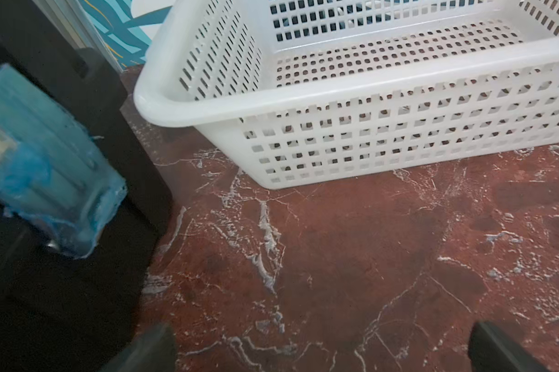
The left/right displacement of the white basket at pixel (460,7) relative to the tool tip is 6.4 inches right.
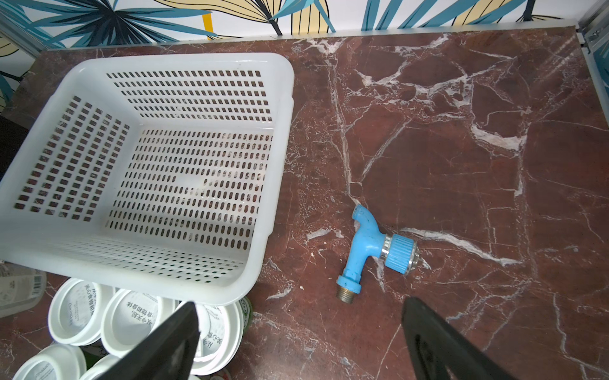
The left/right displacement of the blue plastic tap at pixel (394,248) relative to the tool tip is 4.1 inches right.
